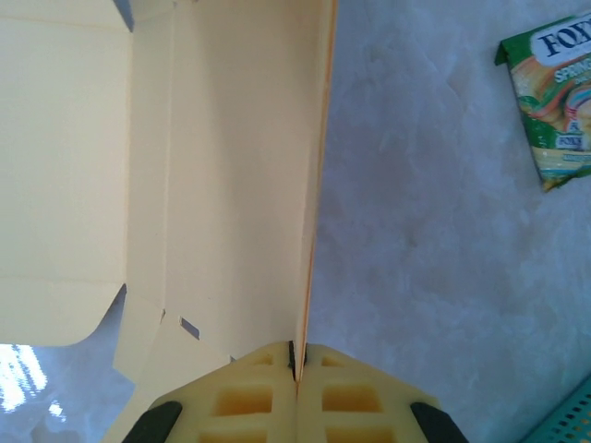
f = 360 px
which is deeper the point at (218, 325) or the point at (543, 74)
point at (543, 74)
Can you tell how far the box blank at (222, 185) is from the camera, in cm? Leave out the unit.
12.2
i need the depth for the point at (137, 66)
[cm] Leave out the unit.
18.0
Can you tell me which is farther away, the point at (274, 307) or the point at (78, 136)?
point at (78, 136)
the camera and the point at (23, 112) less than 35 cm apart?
Yes
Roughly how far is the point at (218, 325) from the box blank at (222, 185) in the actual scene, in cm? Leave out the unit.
5.1
